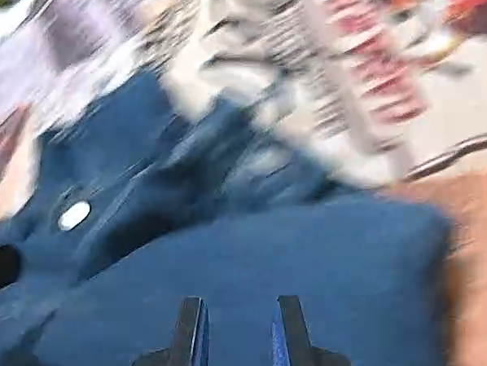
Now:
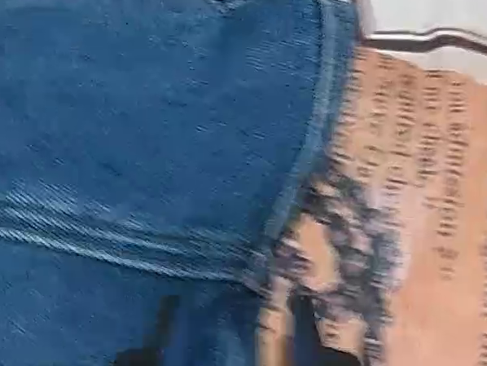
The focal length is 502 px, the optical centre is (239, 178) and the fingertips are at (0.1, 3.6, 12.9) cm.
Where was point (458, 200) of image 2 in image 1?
[481, 257]
